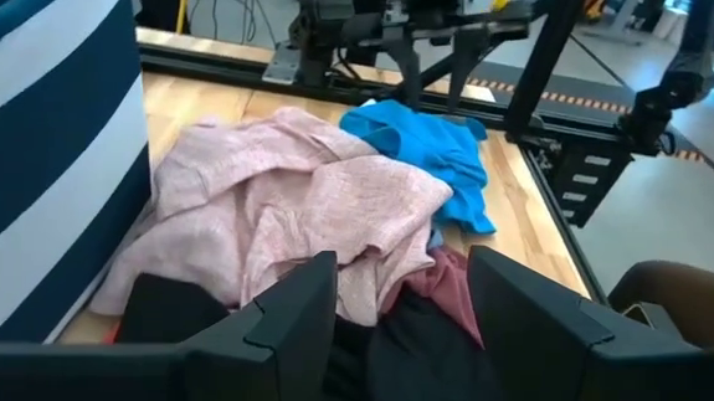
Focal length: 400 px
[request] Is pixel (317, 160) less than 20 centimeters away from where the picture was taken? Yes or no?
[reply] No.
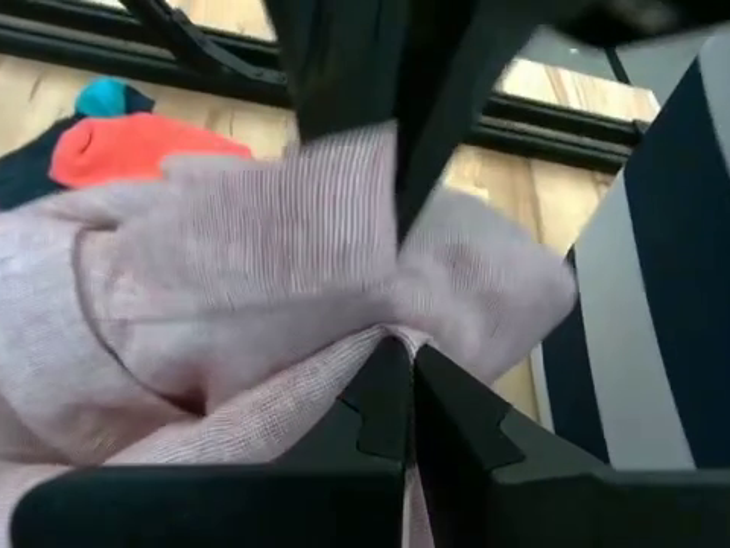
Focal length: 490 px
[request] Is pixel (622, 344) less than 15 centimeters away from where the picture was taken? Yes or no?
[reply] No.
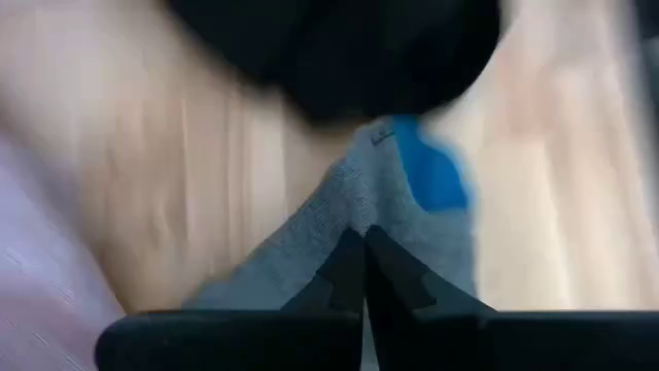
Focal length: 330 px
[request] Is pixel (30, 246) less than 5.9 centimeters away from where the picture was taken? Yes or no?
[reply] No.
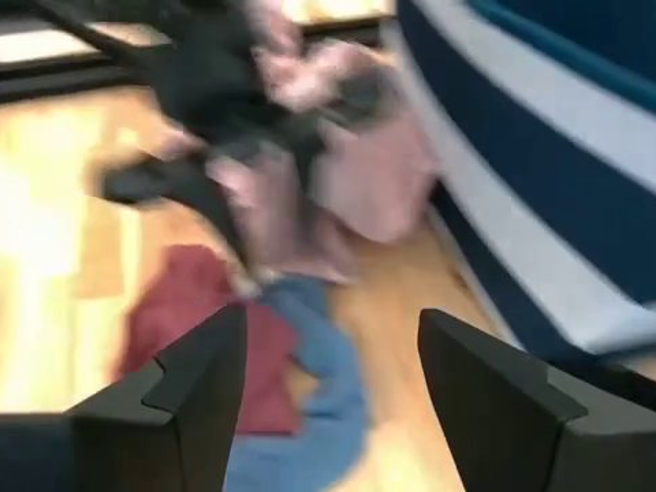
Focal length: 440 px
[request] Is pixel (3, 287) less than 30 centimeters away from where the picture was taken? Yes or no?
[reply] No.
